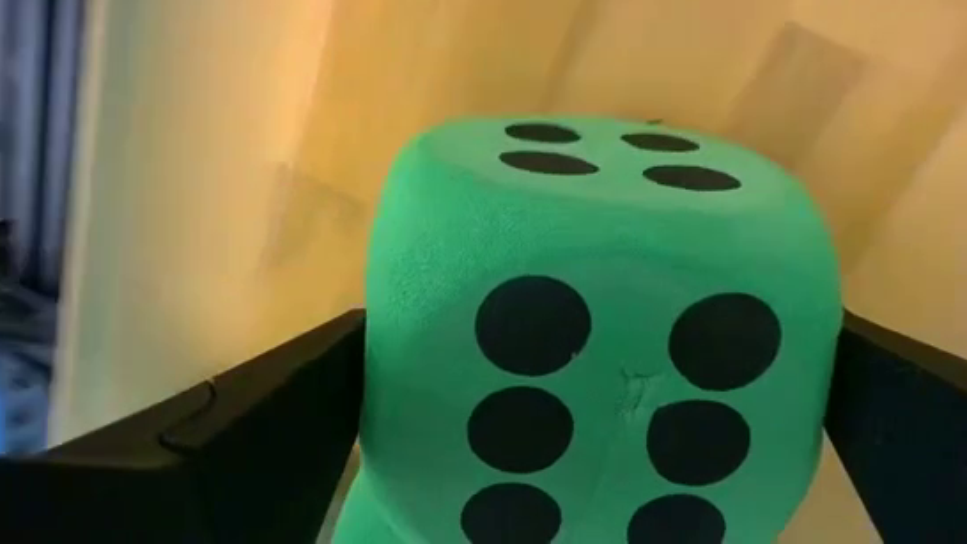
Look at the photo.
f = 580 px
Operator: How far do the arm's fingertips sit from the green die at column 603, row 341? No need to be exact. Reply in plain English.
Robot: It's 31 millimetres.
